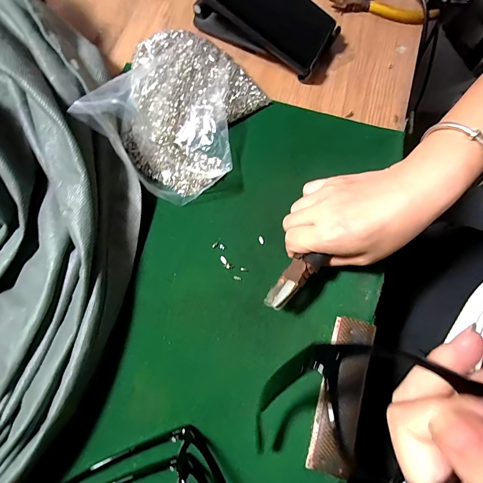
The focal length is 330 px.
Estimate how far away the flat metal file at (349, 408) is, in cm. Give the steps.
Opposite edges: (357, 319), (327, 474)
Physical size ≈ 12.9 cm
Size in the image = √((357 - 327)² + (474 - 319)²) = 158 px
Depth = focal length × physical size / size in the image = 330 × 12.9 / 158 = 26.9 cm
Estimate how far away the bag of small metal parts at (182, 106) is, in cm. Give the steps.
Opposite edges: (129, 69), (231, 170)
Physical size ≈ 14.2 cm
Size in the image = √((231 - 129)² + (170 - 69)²) = 144 px
Depth = focal length × physical size / size in the image = 330 × 14.2 / 144 = 32.5 cm
